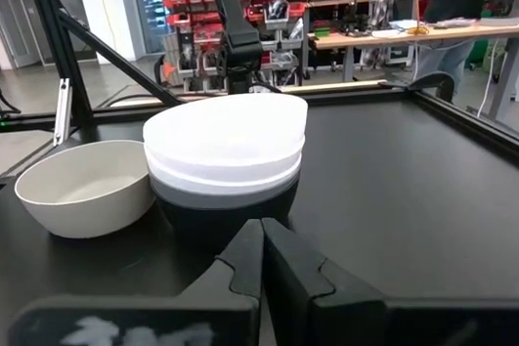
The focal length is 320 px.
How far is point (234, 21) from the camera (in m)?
0.636
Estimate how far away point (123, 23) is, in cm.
461.1
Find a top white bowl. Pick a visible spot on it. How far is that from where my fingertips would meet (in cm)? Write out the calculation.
Where the fingertips would meet: pixel (260, 231), depth ≈ 10.9 cm
Top white bowl: pixel (261, 117), depth ≈ 34.3 cm
Ahead = object depth - fingertip depth = 34.3 - 10.9 = 23.4 cm
Right of the fingertips ≈ 2.4 cm
Down from the fingertips ≈ -8.3 cm
Straight-line distance = √(ahead² + right² + down²) = √(23.4² + 2.4² + (-8.3)²) = 24.9 cm
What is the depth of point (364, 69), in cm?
333.8
